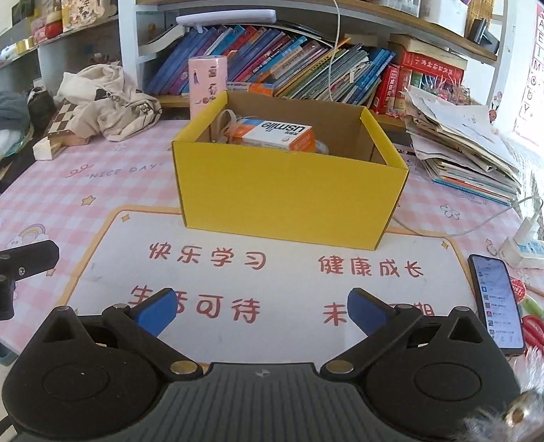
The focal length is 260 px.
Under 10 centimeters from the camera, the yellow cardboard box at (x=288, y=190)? no
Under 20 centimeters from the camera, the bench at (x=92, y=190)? no
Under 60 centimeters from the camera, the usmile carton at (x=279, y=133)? yes
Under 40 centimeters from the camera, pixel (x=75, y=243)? yes
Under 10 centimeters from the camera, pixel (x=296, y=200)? no
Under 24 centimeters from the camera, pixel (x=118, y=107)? no
